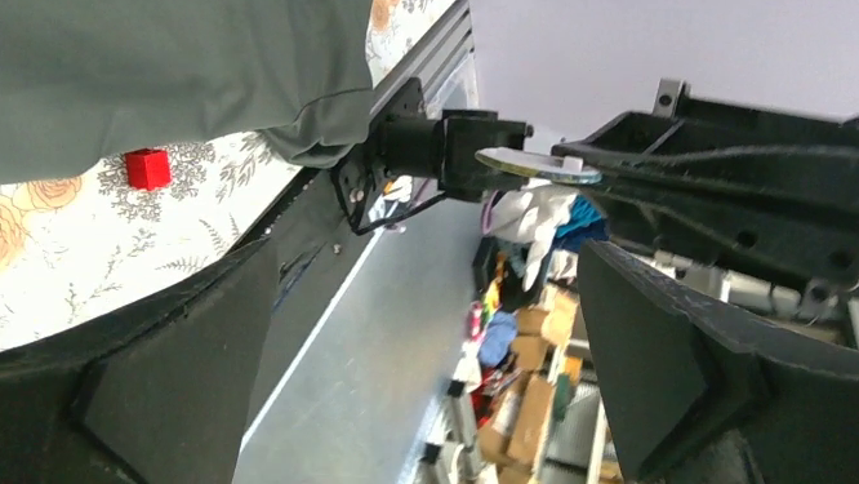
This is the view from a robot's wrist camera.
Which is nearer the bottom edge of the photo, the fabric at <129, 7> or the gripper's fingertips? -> the gripper's fingertips
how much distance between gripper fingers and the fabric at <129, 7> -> 252 mm
